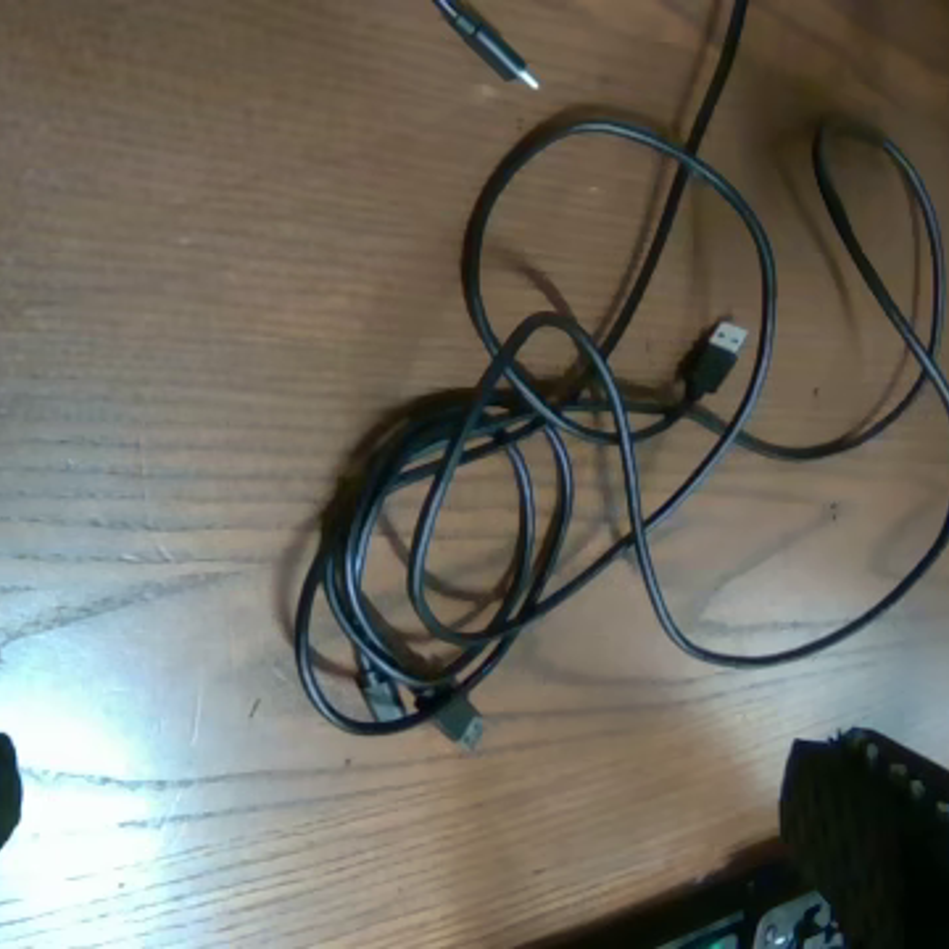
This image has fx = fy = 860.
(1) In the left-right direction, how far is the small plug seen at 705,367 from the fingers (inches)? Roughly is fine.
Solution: right by 5 inches
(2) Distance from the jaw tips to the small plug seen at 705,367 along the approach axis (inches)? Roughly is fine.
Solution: 10 inches
